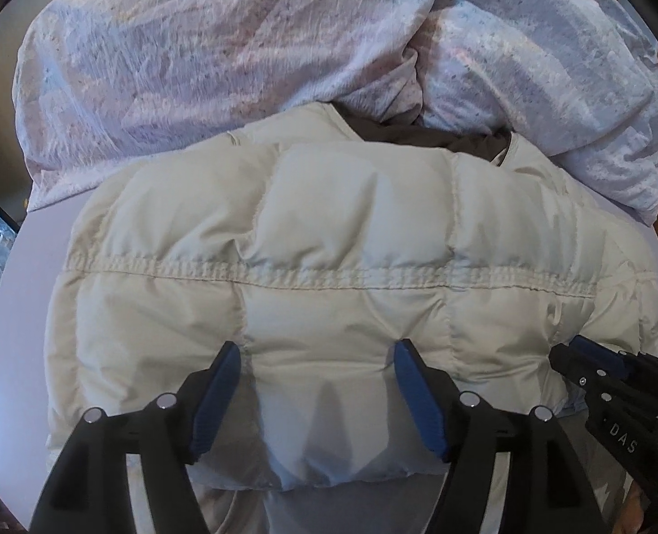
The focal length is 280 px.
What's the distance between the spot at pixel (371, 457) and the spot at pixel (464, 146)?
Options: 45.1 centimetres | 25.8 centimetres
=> 25.8 centimetres
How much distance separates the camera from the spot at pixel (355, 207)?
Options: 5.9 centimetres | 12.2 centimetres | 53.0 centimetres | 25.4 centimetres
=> 12.2 centimetres
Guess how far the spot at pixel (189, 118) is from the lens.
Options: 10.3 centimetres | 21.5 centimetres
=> 21.5 centimetres
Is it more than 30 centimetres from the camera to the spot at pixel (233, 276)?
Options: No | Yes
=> No
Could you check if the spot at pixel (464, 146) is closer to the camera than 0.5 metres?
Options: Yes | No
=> Yes
